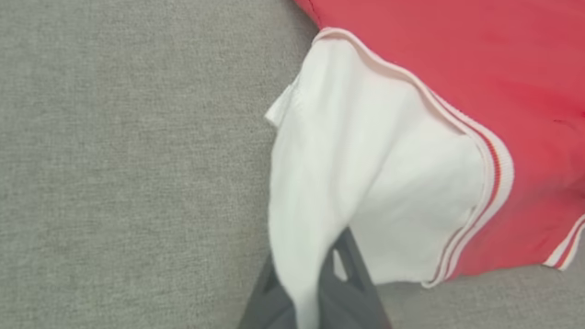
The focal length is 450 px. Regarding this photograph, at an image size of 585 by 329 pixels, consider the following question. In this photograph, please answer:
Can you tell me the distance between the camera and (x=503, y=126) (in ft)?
0.652

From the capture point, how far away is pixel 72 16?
0.929ft

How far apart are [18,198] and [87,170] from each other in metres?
0.031

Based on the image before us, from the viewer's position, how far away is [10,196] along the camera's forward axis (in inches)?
8.08

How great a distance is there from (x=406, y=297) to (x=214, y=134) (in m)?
0.127

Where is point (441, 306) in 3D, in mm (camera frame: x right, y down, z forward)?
(71, 67, 203)

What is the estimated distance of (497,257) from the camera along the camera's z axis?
0.216m

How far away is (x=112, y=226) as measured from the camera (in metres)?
0.203

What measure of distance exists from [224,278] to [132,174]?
69 mm

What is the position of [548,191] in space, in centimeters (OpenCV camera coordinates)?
(12.5, 1.3, 20.7)

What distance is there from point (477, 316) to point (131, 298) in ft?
0.511

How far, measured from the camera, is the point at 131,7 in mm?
296

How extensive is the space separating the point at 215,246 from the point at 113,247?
43 millimetres

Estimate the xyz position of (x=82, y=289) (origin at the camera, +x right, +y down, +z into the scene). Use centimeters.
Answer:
(-8.5, 5.1, 18.6)

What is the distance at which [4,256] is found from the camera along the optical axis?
189 millimetres

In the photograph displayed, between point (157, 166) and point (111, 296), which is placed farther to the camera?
point (157, 166)

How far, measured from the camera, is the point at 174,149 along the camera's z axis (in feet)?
0.760

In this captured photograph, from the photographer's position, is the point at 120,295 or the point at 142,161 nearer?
the point at 120,295

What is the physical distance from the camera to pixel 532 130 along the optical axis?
0.203m

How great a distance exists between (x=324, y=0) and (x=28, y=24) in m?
0.178

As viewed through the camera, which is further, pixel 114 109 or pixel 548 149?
pixel 114 109
